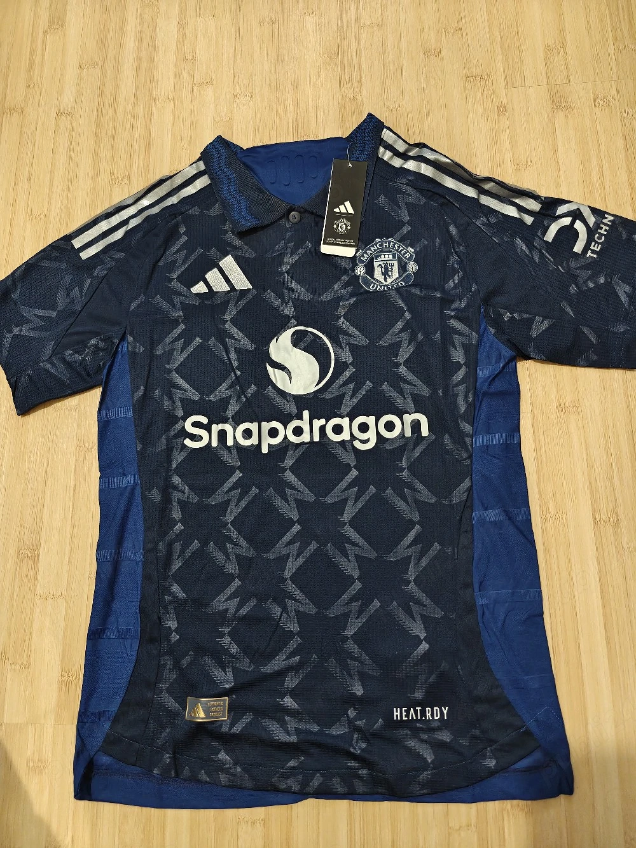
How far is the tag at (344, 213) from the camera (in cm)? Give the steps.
Opposite edges: (349, 161), (337, 255)
True size ≈ 11.1 cm
Size in the image = sqrt((349 - 337)^2 + (255 - 161)^2) = 95 px
Focal length ≈ 560 px
Distance from the camera = focal length * true size / size in the image = 560 * 11.1 / 95 = 65.4 cm
